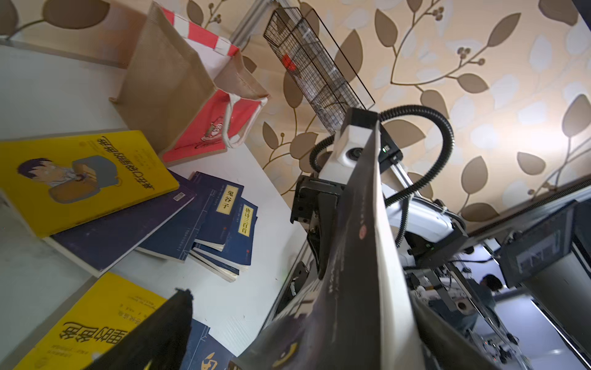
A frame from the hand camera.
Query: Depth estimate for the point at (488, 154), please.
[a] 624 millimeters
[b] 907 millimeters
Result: a
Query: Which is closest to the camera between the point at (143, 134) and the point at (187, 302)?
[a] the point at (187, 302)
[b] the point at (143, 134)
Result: a
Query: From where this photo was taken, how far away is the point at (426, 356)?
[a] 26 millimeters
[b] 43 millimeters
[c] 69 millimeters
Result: c
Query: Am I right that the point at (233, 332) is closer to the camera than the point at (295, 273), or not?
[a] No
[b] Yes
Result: b
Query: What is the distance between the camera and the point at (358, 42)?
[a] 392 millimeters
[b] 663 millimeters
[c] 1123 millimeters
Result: b
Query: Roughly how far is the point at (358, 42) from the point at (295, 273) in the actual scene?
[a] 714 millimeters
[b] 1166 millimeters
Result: a
